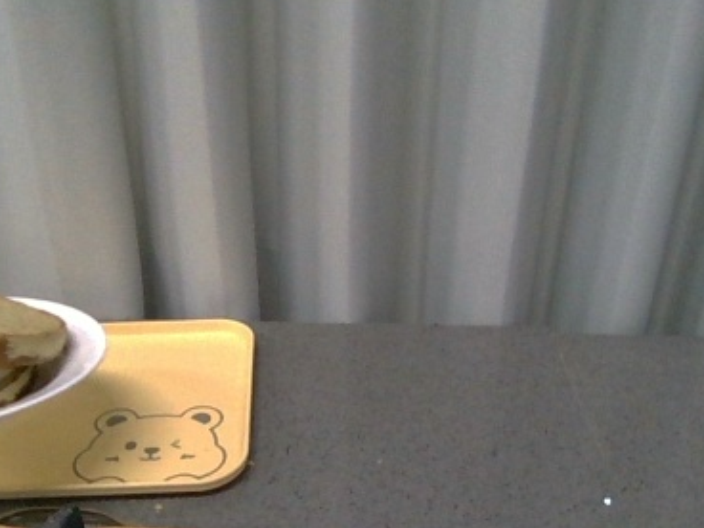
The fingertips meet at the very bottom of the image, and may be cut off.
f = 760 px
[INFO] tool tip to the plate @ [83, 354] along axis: 0.35 m
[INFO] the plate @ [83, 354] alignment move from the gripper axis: 0.16 m left and 0.17 m down
